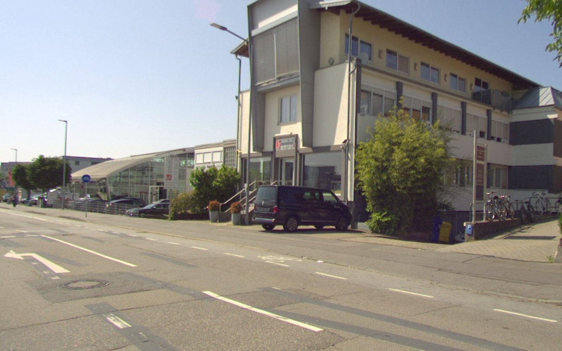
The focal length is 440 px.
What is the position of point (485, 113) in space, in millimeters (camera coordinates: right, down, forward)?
(14585, -4317, 29972)

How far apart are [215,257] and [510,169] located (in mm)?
26739

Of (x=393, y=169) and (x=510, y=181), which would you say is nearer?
(x=393, y=169)

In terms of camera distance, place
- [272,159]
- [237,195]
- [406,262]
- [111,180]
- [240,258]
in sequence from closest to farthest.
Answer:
[406,262] < [240,258] < [272,159] < [237,195] < [111,180]

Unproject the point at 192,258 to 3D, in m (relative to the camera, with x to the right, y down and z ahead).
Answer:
(-2.52, 2.34, 12.89)

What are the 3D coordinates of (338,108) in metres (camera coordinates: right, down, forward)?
(3.01, -3.36, 22.58)

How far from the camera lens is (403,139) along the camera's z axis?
790 inches

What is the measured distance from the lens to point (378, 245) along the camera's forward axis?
1636cm

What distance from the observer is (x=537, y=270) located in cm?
940

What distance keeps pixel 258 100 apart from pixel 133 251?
49.4ft

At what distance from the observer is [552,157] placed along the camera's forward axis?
1164 inches

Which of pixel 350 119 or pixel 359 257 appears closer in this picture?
pixel 359 257

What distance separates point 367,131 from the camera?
21917mm

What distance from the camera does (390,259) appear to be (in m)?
12.0

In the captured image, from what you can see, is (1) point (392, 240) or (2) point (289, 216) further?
(1) point (392, 240)

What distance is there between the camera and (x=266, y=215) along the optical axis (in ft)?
59.8

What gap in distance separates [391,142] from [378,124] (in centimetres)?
306

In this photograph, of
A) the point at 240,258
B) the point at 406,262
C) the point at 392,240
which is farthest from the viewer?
the point at 392,240

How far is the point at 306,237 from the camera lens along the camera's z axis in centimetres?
1893

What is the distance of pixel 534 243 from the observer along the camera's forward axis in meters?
13.7

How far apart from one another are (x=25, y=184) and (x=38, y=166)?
44.8 ft

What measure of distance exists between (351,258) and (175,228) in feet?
54.4

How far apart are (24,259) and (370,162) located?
1382 centimetres
